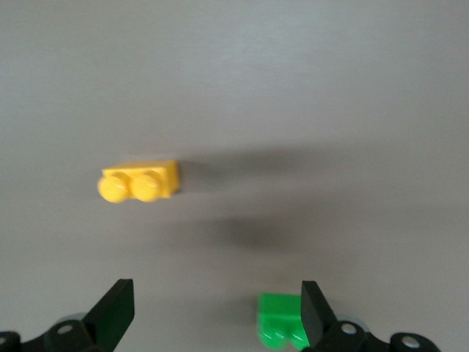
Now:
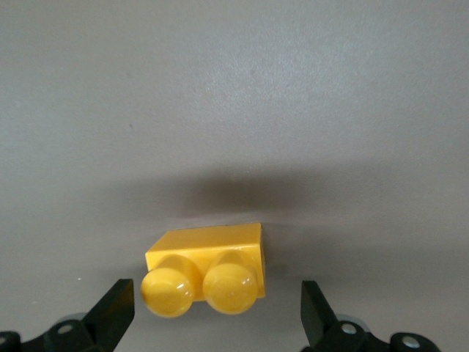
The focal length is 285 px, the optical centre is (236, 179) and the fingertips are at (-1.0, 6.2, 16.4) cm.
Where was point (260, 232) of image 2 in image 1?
[171, 164]
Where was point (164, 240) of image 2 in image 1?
[116, 165]
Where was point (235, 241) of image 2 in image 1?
[153, 166]
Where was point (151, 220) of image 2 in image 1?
[111, 156]
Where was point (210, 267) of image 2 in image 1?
[136, 177]
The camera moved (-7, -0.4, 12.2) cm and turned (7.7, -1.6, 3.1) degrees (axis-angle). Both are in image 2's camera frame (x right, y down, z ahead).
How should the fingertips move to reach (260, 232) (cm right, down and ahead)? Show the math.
In image 1: (171, 164)
Lens distortion: small
Without the rotation = (171, 164) rotated by (-7.7, 1.6, -3.1) degrees = (179, 206)
Shift in x = 179 - 260 = -81 px
Pixels from centre = 179 - 236 = -57 px
Depth = (focal length * move right - pixels from centre * move ahead) / shift = (285 * (-7) - (-57) * 12.2) / (-81) = (-1995 - (-695.4)) / (-81) = -1299.6 / (-81) = 16.0 cm
Right of the camera = (x - centre x) * depth / focal length = (260 - 236) * 16.0 / 285 = 1.3 cm
Down from the camera = (y - centre y) * depth / focal length = (232 - 179) * 16.0 / 285 = 3.0 cm
Offset = (right, down, depth) - fingertips = (1.3, 3.0, 16.0) - (-1.0, 6.2, 16.4) = (2.3, -3.2, -0.4) cm
Would the fingertips close on that exact spot? no
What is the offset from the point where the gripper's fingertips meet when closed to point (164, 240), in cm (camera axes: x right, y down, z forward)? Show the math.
In image 1: (116, 165)
Lens distortion: small
Without the rotation = (116, 165) rotated by (-7.7, 1.6, -3.1) degrees = (125, 210)
Shift in x = 125 - 164 = -39 px
Pixels from centre = 125 - 236 = -111 px
Depth = (focal length * move right - pixels from centre * move ahead) / shift = (285 * (-7) - (-111) * 12.2) / (-39) = (-1995 - (-1354.2)) / (-39) = -640.8 / (-39) = 16.4 cm
Right of the camera = (x - centre x) * depth / focal length = (164 - 236) * 16.4 / 285 = -4.1 cm
Down from the camera = (y - centre y) * depth / focal length = (240 - 179) * 16.4 / 285 = 3.5 cm
Offset = (right, down, depth) - fingertips = (-4.1, 3.5, 16.4) - (-1.0, 6.2, 16.4) = (-3.1, -2.7, 0.0) cm
Would the fingertips close on that exact spot? no
